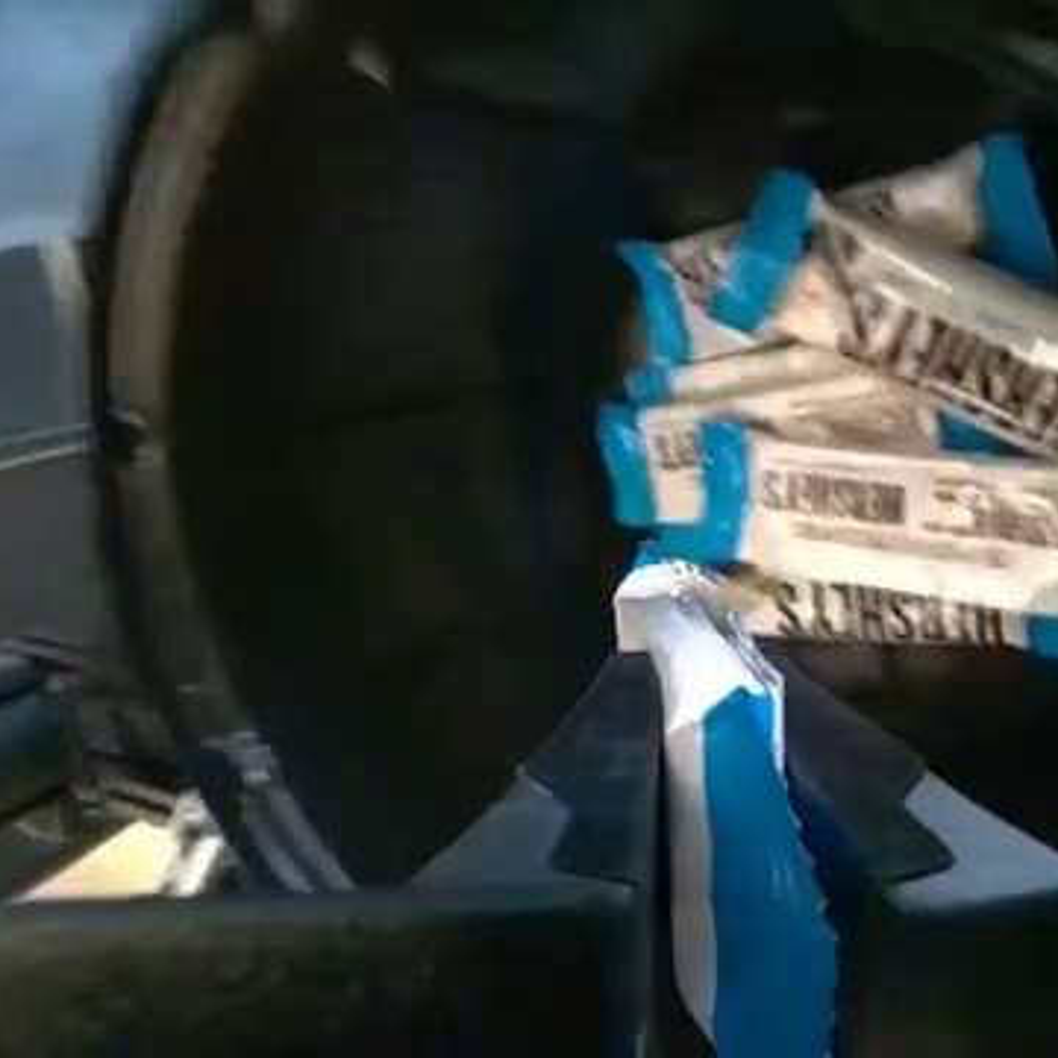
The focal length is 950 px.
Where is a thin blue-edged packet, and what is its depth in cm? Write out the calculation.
Location: (1006, 533)
Edges: (906, 593), (926, 456)
Apparent span = √((926 - 906)² + (593 - 456)²) = 138 px
True span ≈ 3.0 cm
Depth = focal length · true span / apparent span = 950 · 3.0 / 138 = 20.7 cm
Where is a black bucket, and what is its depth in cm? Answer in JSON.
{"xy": [401, 163], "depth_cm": 16.6}
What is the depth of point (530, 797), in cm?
6.9
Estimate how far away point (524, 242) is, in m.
0.21
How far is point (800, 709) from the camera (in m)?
0.09
